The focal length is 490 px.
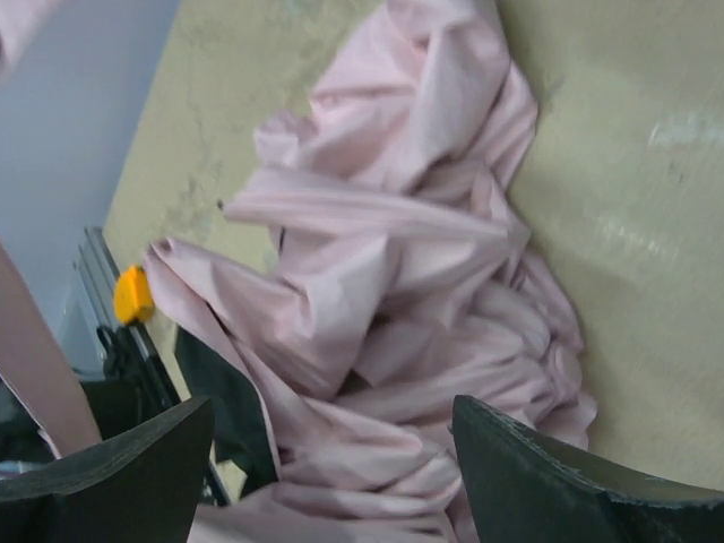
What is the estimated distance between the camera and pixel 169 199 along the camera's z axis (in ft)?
1.699

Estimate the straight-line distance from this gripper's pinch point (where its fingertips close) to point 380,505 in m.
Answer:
0.054

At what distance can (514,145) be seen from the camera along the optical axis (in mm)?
252

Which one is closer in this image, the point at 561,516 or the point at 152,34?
the point at 561,516

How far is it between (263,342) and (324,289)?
4.0 centimetres

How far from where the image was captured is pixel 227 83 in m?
0.456

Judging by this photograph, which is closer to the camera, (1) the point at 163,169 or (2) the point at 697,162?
(2) the point at 697,162

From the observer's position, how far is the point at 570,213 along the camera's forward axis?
0.234m

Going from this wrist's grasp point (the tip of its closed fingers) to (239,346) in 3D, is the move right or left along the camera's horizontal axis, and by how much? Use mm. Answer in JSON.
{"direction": "left", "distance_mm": 39}

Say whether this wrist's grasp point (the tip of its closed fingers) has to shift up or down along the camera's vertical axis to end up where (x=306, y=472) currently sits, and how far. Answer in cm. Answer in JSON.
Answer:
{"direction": "down", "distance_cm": 3.6}

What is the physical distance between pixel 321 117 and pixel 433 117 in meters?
0.110

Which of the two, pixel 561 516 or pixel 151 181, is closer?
pixel 561 516

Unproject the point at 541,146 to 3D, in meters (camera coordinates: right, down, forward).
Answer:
(0.088, -0.062, 0.248)

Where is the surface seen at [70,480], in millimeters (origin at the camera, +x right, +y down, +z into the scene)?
(-45, 32, 73)

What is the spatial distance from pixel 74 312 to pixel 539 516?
2.409 feet

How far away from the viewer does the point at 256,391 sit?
0.186m

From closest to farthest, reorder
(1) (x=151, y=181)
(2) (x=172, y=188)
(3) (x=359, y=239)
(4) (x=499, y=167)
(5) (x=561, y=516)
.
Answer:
(5) (x=561, y=516) < (3) (x=359, y=239) < (4) (x=499, y=167) < (2) (x=172, y=188) < (1) (x=151, y=181)

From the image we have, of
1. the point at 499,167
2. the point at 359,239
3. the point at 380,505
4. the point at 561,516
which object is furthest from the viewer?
the point at 499,167

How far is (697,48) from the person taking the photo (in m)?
0.207

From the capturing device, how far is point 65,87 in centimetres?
54.6

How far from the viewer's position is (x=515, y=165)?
0.254 m

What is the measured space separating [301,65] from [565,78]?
21.5 centimetres

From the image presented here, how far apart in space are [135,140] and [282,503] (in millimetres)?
551

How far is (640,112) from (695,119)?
0.021 m

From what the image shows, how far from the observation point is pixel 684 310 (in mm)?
201

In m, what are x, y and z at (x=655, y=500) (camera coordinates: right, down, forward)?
(0.037, 0.029, 0.063)

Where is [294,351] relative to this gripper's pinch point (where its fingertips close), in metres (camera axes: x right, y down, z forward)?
(-0.016, -0.007, 0.042)
